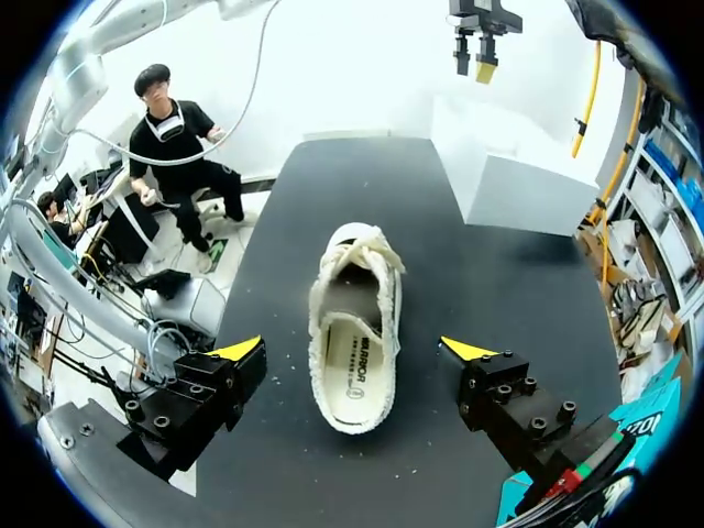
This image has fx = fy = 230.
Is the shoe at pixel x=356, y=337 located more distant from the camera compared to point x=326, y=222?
no

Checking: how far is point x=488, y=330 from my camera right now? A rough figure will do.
0.26 meters or so.

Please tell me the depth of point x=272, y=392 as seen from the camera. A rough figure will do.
Its depth is about 0.23 meters.

